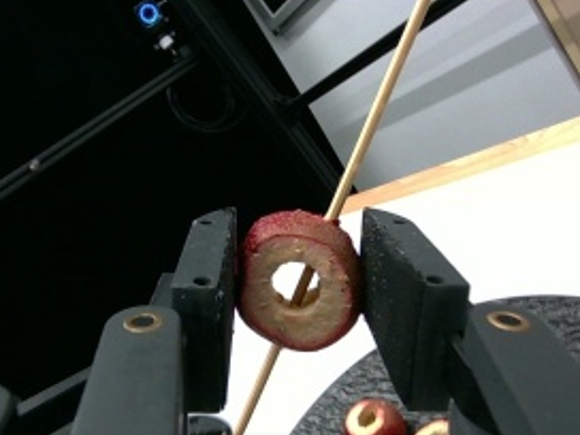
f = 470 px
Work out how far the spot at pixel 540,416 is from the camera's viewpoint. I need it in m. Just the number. 0.05
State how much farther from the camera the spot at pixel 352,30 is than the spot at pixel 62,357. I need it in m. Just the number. 0.36
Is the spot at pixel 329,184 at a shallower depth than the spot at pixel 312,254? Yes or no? no
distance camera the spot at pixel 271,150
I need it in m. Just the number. 1.66
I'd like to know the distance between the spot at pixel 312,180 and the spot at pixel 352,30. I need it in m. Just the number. 0.51
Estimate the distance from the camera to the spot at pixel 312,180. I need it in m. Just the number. 1.63
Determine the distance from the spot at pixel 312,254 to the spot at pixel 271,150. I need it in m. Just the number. 1.58
